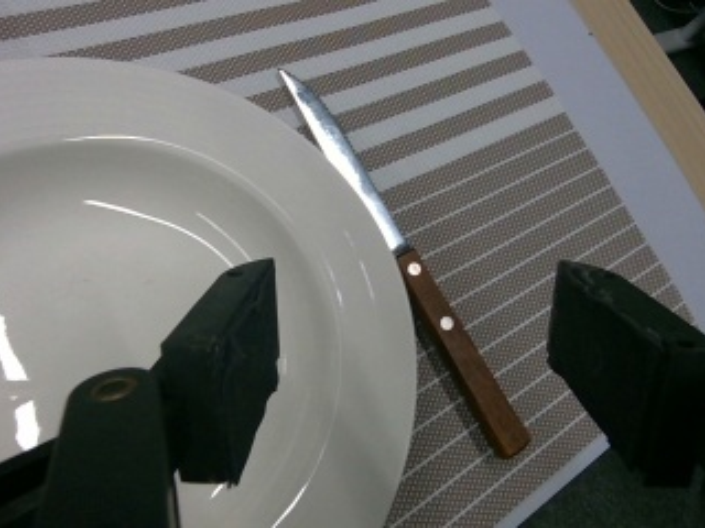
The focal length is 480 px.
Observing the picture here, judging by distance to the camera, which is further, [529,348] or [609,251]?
[609,251]

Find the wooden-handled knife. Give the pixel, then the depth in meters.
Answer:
(426, 302), 0.208 meters

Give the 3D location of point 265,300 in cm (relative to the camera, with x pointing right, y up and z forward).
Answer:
(-1.6, -0.7, 9.0)

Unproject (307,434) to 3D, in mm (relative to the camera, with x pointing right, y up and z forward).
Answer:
(-15, -59, 168)

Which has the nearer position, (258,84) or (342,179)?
(342,179)

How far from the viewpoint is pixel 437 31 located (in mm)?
269

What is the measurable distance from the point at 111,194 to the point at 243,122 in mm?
56

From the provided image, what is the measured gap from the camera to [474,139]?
253 millimetres

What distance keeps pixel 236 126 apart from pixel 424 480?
0.160m

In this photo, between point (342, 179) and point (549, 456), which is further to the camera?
point (549, 456)

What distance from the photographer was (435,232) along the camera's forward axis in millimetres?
230

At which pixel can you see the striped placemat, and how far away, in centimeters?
(525,141), 26.2 centimeters

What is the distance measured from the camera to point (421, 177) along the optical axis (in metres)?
0.238

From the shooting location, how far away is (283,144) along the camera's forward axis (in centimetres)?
18.6

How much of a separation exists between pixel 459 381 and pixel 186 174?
139 mm

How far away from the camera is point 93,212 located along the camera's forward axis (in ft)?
0.598

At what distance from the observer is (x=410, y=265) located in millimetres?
211

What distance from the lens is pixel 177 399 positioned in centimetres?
7.0

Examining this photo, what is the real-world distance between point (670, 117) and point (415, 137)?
0.699 ft
